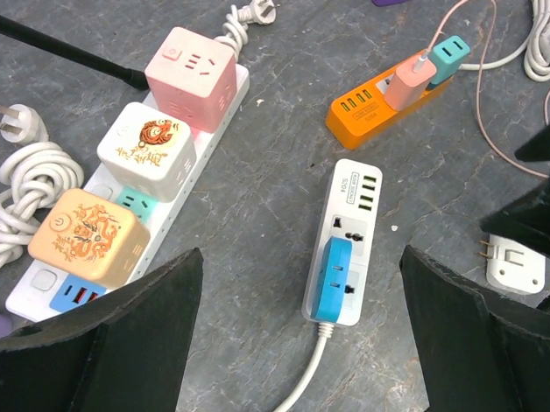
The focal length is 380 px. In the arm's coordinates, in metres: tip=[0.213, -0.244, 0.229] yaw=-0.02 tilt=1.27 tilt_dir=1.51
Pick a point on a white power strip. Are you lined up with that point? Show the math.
White power strip: at (35, 290)
Where the gripper would land, going straight down: (276, 319)
Gap right in the picture: about -0.195 m
Gap up in the picture: about 0.016 m
Picture right, in the arm's axes = (cos(yaw), sin(yaw)) = (cos(-0.02), sin(-0.02)) = (1.000, -0.020)
Picture up, in the arm's axes = (-sin(yaw), cos(yaw)) = (0.020, 1.000)
Move = gap right * picture right + gap up * picture up = -0.195 * (1.000, -0.020) + 0.016 * (0.020, 1.000) = (-0.195, 0.020) m
New position = tip + move = (0.213, -0.244) + (-0.195, 0.020) = (0.018, -0.224) m
Length of the move = sqrt((-0.195)^2 + 0.020^2) = 0.196 m
Lined up (within 0.02 m)? 0.196 >= 0.02, so no
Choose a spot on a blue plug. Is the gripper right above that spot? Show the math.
Blue plug: at (336, 254)
Where the gripper would land, going straight down: (276, 319)
Gap right in the picture: about 0.039 m
Gap up in the picture: about 0.038 m
Picture right, in the arm's axes = (cos(yaw), sin(yaw)) = (cos(-0.02), sin(-0.02)) = (1.000, -0.020)
Picture up, in the arm's axes = (-sin(yaw), cos(yaw)) = (0.020, 1.000)
Move = gap right * picture right + gap up * picture up = 0.039 * (1.000, -0.020) + 0.038 * (0.020, 1.000) = (0.040, 0.037) m
New position = tip + move = (0.213, -0.244) + (0.040, 0.037) = (0.253, -0.207) m
Length of the move = sqrt(0.040^2 + 0.037^2) = 0.054 m
Lined up (within 0.02 m)? 0.054 >= 0.02, so no
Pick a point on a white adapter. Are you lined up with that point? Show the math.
White adapter: at (514, 273)
Where the gripper would land, going straight down: (276, 319)
Gap right in the picture: about 0.238 m
Gap up in the picture: about 0.046 m
Picture right, in the arm's axes = (cos(yaw), sin(yaw)) = (cos(-0.02), sin(-0.02)) = (1.000, -0.020)
Picture up, in the arm's axes = (-sin(yaw), cos(yaw)) = (0.020, 1.000)
Move = gap right * picture right + gap up * picture up = 0.238 * (1.000, -0.020) + 0.046 * (0.020, 1.000) = (0.239, 0.041) m
New position = tip + move = (0.213, -0.244) + (0.239, 0.041) = (0.452, -0.203) m
Length of the move = sqrt(0.239^2 + 0.041^2) = 0.242 m
Lined up (within 0.02 m)? 0.242 >= 0.02, so no
